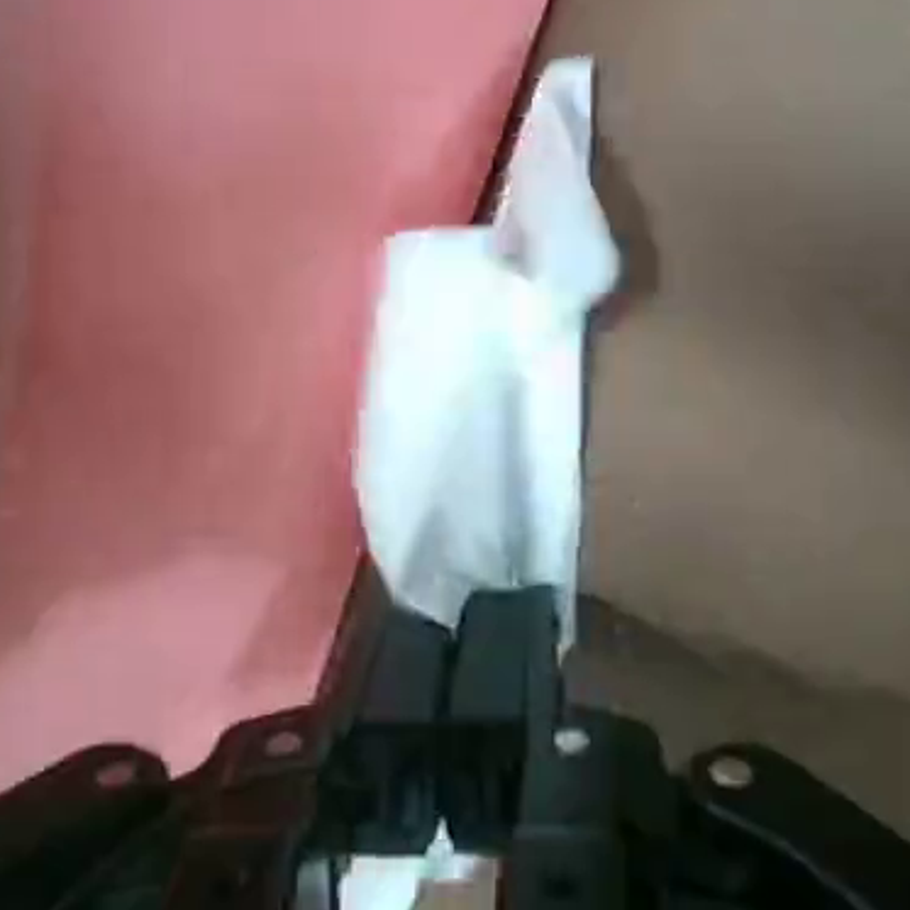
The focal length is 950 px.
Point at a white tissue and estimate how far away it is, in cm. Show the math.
Position in the image: (472, 406)
Endpoints: (373, 327), (581, 353)
Size in pixels = sqrt((581 - 373)^2 + (353 - 327)^2) = 210 px
True size: about 3.5 cm
Depth = focal length * true size / size in pixels = 950 * 3.5 / 210 = 15.8 cm
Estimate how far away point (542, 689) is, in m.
0.119
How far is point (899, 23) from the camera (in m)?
0.128
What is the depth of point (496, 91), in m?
0.162
